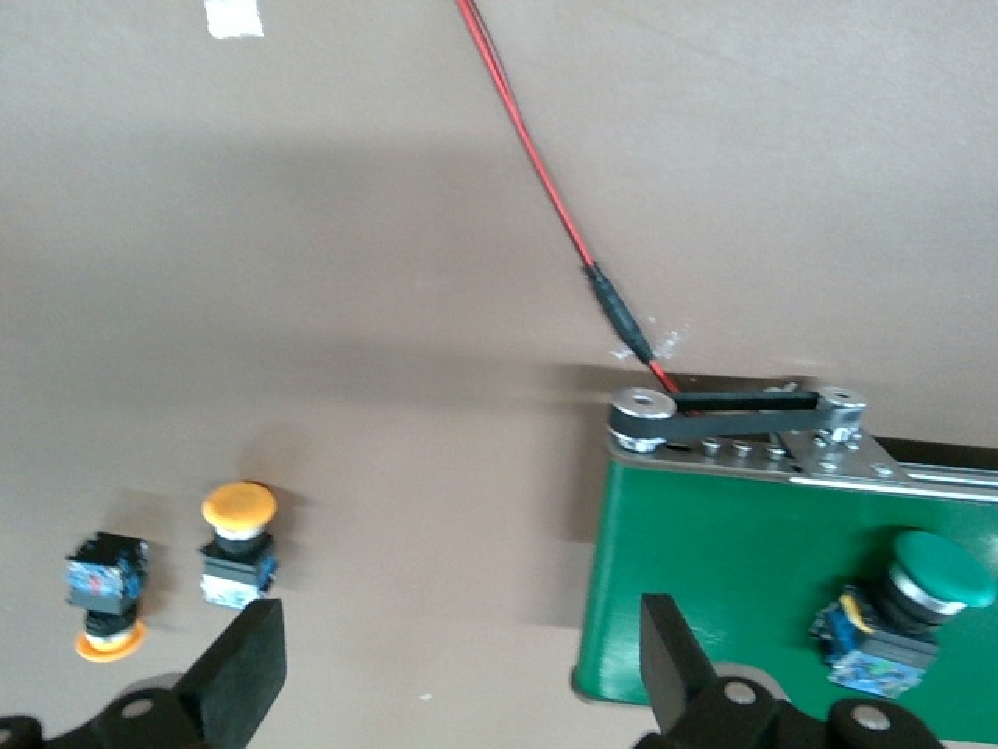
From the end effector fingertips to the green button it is 223 millimeters.
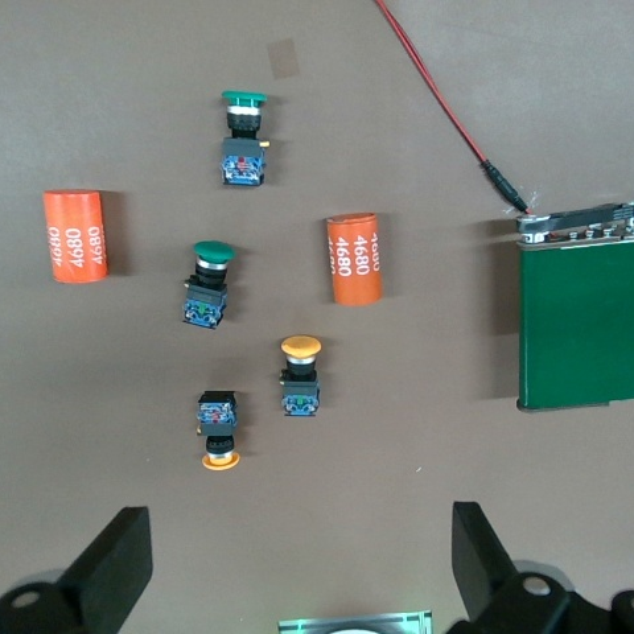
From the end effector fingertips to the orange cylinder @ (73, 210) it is 394 millimeters.
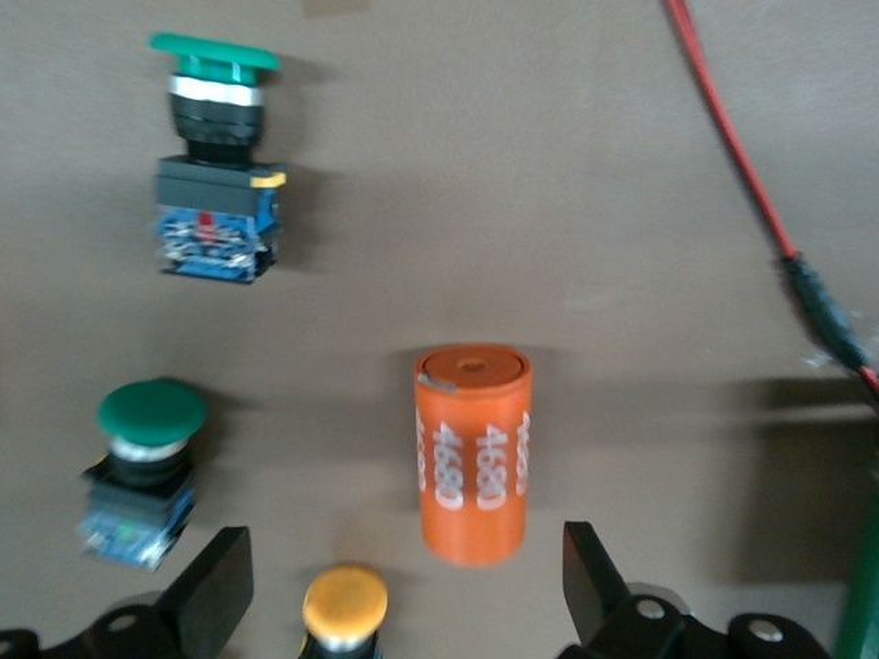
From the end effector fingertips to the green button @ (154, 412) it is 123 millimeters.
